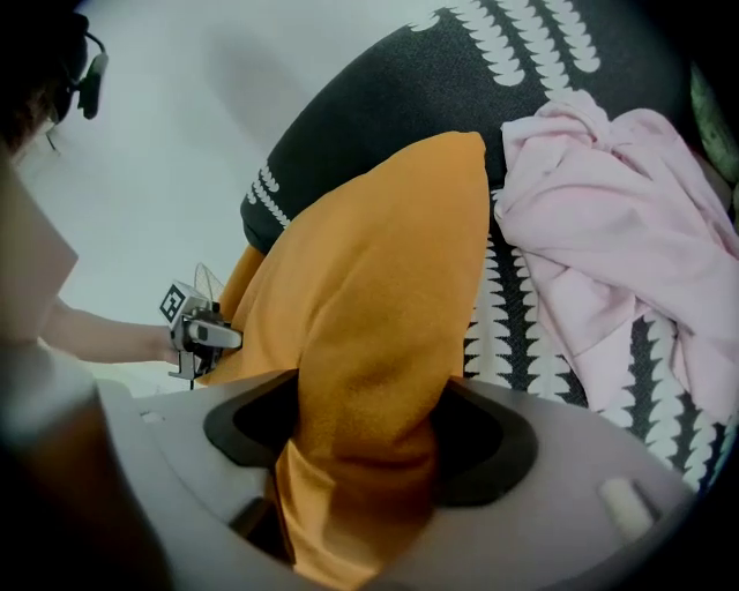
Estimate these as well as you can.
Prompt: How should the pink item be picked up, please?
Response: Gently pinch a fold and lift.

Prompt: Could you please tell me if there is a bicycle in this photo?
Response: No, there isn't.

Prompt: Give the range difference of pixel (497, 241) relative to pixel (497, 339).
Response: Pixel (497, 241) is more remote from the camera than pixel (497, 339) by 0.054m.

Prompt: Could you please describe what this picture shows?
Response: A gripper holds an orange cloth over a black-and-white patterned piece of furniture, with a pink cloth lying on it and a person's arm with another device at the left.

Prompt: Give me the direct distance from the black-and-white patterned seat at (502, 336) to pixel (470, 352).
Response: The Euclidean distance from the black-and-white patterned seat at (502, 336) to pixel (470, 352) measures 0.043m.

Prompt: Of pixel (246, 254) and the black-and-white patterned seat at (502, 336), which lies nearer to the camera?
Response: Of pixel (246, 254) and the black-and-white patterned seat at (502, 336), the one in front from the camera's view is the black-and-white patterned seat at (502, 336).

